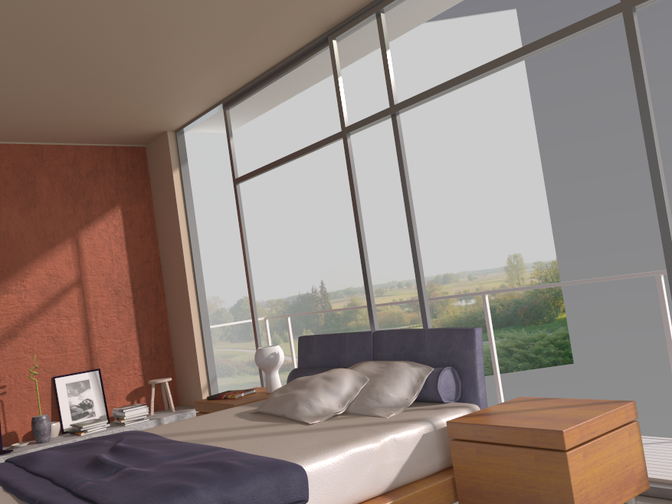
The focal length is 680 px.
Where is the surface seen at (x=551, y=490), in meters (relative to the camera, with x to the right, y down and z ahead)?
(0.87, 0.96, 2.72)

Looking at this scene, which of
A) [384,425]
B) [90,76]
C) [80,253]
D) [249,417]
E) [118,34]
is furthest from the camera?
[80,253]

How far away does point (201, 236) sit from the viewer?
79.1ft

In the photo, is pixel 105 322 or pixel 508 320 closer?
pixel 105 322

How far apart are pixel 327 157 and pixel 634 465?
21698 mm

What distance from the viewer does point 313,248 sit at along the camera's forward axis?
944 inches

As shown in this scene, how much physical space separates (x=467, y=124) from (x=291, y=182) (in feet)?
21.6

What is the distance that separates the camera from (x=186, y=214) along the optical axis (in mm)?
7087

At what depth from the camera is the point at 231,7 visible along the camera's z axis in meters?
4.42

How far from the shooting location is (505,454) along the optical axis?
2892 mm

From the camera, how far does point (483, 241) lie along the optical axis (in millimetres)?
23804

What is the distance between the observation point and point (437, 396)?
3.57 m

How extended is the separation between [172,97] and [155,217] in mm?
1832

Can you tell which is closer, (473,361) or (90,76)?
(473,361)

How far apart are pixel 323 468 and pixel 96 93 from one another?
162 inches

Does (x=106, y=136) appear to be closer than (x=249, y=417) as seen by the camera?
No

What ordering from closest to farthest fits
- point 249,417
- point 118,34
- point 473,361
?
1. point 473,361
2. point 249,417
3. point 118,34

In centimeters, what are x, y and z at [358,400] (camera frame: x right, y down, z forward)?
(12, 81, 367)

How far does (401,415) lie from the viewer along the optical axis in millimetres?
3403

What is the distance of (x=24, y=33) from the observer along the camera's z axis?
4363 millimetres

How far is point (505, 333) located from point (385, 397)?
20892mm

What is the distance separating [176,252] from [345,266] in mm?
16886

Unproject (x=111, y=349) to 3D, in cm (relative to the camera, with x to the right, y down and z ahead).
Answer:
(-232, 101, 701)
